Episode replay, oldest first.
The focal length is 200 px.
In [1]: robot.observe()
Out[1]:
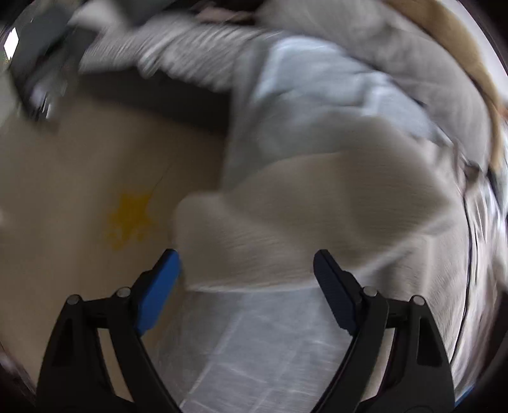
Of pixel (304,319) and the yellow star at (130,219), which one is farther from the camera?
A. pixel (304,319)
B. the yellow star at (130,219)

B

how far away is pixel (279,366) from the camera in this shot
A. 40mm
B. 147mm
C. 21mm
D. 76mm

B

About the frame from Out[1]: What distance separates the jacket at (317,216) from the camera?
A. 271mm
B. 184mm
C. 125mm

B

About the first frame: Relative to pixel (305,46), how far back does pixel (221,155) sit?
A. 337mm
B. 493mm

A

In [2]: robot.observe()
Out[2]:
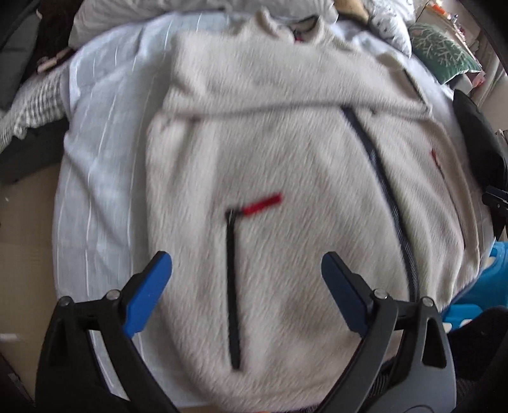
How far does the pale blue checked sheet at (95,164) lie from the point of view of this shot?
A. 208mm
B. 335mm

A

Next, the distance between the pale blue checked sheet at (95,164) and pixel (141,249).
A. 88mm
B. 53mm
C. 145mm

C

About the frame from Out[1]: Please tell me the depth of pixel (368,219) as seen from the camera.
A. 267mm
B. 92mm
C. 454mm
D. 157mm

D

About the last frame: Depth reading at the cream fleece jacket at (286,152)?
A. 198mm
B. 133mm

A

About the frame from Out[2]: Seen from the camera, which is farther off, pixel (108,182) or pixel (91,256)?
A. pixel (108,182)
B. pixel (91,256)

A

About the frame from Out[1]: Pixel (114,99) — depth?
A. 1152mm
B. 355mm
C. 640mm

C

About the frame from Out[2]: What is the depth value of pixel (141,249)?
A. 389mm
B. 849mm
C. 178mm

C

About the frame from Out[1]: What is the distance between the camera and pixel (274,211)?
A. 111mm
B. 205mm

B

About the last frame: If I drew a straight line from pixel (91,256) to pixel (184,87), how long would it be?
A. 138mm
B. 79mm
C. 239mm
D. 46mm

C

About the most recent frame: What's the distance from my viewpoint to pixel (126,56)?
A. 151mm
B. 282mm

B

